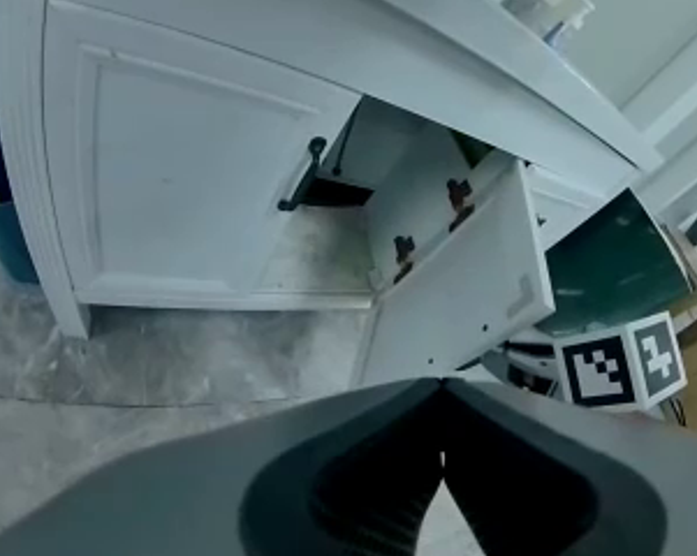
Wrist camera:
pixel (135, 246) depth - 46.7 cm
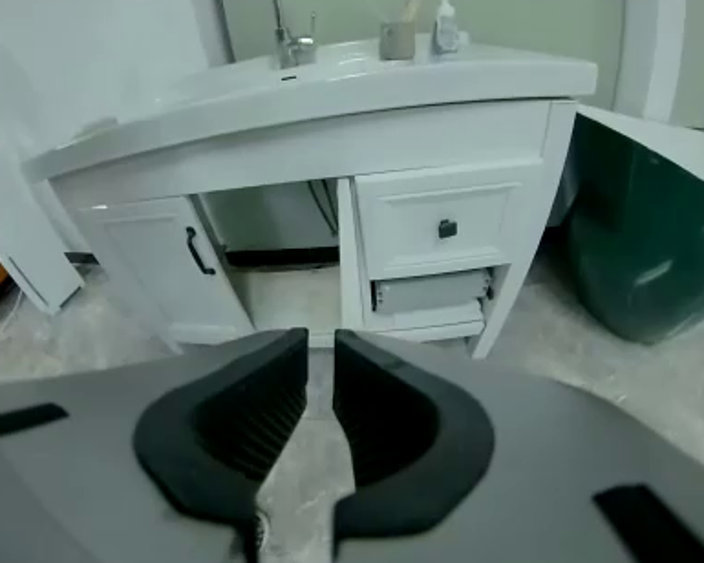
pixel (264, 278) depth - 86.5 cm
